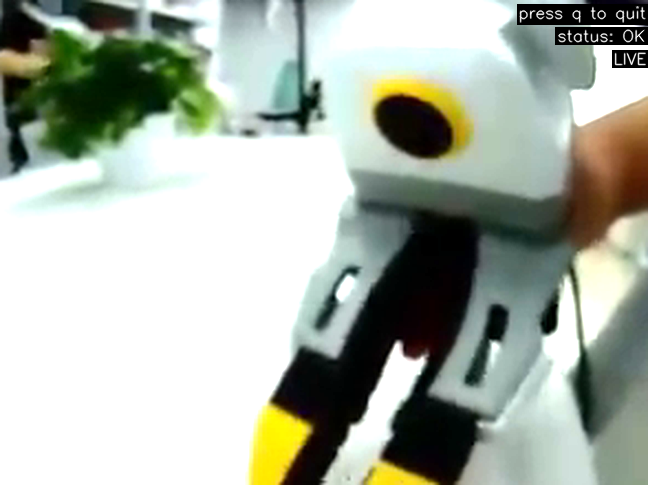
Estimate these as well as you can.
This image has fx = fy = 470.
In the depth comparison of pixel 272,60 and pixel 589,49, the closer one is pixel 589,49.
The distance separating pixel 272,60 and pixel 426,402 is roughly 5.128 metres.
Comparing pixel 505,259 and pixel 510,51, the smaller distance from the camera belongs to pixel 510,51.
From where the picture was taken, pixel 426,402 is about 0.126 metres away.
